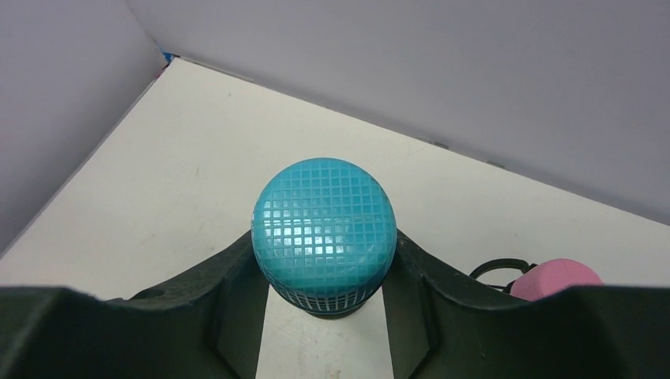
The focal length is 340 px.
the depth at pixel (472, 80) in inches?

approx. 15.9 in

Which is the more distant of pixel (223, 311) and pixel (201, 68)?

pixel (201, 68)

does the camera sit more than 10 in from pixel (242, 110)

yes

